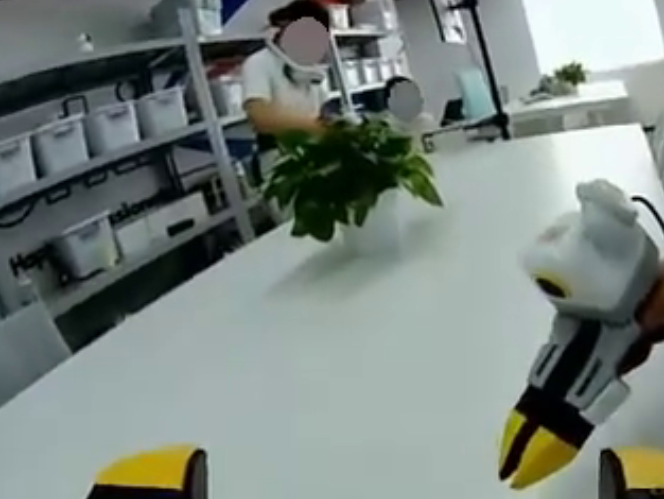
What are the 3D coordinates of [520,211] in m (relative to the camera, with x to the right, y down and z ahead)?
(0.413, -0.086, 0.925)

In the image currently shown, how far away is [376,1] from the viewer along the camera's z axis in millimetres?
4105

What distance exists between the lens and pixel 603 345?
23.9cm

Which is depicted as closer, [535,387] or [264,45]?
[535,387]

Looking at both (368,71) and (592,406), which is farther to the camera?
(368,71)

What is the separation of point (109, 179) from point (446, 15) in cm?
217.1

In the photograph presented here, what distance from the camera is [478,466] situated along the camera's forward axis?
0.34m

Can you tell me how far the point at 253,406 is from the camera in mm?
552

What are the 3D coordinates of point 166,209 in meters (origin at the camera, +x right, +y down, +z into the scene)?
(-0.996, -0.235, 2.553)

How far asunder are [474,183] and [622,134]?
69.5 cm

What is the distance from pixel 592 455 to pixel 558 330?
12.5cm

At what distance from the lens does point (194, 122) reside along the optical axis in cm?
261.6

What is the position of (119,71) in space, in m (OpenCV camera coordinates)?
(-1.356, -1.067, 2.406)

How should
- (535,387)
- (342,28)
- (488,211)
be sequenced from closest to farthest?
(535,387), (488,211), (342,28)

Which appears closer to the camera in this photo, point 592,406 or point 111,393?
point 592,406

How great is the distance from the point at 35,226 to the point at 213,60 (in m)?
1.79

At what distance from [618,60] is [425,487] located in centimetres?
569.1

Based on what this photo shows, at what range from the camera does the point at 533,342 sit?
1.571 ft

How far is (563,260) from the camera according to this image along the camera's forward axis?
0.23 m

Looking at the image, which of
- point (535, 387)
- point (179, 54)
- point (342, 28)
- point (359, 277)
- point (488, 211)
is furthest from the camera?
point (342, 28)

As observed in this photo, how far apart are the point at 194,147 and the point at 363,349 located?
8.963 ft

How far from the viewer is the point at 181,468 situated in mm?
100

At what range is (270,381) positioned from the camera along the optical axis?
0.60 metres
